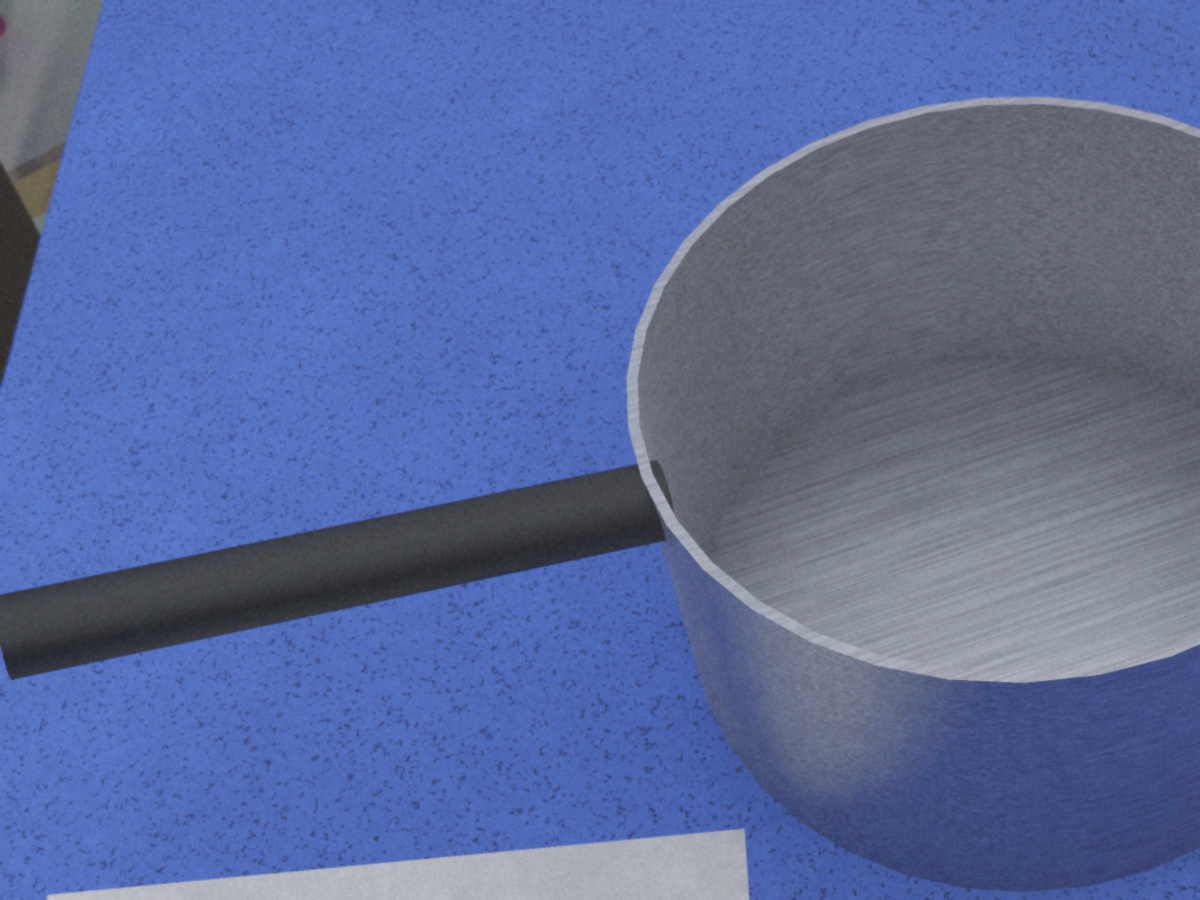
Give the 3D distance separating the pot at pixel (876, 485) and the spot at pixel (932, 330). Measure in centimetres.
5.6 centimeters.
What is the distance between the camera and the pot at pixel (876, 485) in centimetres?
66.1 centimeters.
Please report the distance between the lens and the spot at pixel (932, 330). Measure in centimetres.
67.4 centimeters.
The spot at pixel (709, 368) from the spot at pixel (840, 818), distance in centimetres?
14.0 centimeters.
